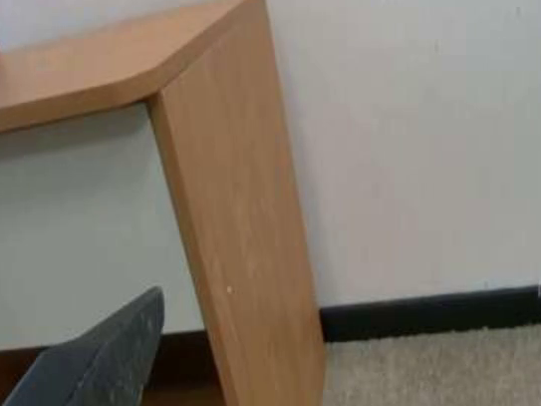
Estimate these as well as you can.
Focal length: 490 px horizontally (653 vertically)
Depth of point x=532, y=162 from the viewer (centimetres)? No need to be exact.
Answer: 66 cm
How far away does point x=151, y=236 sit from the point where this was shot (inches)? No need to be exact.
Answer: 16 in
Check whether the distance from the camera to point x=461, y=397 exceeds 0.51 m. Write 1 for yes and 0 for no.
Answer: 1
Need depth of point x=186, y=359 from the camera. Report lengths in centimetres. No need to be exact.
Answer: 76 cm
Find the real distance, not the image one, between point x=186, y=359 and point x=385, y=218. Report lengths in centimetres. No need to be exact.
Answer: 35 cm
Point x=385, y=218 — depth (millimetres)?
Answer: 739 mm
